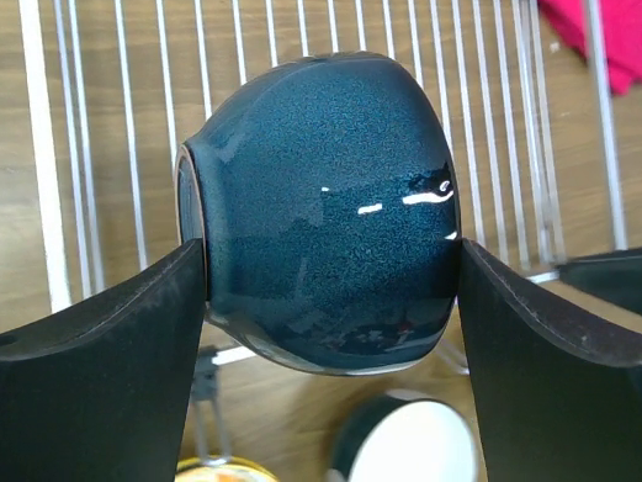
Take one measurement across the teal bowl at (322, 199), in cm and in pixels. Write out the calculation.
Real span ≈ 9.5 cm
Opposite edges: (301, 61), (336, 374)
Span in the image = √((336 - 301)² + (374 - 61)²) = 315 px
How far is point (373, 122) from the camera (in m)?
0.137
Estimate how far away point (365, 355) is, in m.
0.137
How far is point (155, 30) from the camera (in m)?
0.330
